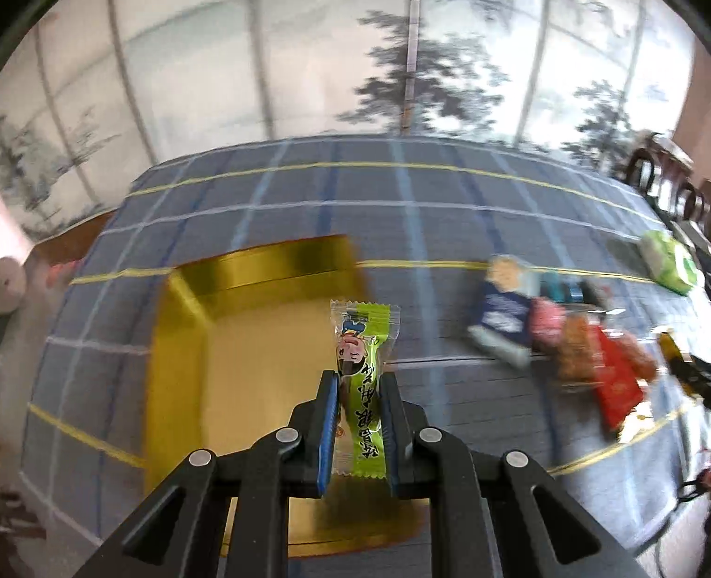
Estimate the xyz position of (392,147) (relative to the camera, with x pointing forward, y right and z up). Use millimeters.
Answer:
(471, 66, 256)

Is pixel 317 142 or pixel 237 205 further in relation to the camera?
pixel 317 142

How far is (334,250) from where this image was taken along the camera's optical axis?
25.6cm

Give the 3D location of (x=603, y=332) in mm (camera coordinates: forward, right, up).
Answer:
(209, 251, -39)

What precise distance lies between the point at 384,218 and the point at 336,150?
21.2 centimetres

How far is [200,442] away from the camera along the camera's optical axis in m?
0.181

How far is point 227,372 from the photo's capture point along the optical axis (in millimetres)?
220

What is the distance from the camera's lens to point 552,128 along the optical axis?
857mm

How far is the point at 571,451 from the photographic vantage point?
16.2 centimetres

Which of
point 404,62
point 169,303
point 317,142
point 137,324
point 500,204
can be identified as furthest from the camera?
point 404,62

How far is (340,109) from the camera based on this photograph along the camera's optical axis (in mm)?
853

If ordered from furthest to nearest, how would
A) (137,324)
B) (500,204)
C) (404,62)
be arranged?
(404,62)
(500,204)
(137,324)

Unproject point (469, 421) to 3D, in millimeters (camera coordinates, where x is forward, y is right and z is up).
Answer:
(193, 89, -102)

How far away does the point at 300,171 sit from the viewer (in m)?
0.418

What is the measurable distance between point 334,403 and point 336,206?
0.987 ft

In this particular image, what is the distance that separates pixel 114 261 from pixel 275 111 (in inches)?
31.40

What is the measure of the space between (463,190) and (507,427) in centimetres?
32.5

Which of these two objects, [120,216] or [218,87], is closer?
[120,216]

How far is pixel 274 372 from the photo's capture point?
22.1cm

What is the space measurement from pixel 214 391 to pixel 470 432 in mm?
210

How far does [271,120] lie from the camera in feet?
2.880

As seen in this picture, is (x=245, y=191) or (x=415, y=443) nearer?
(x=415, y=443)

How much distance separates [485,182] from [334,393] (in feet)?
1.401
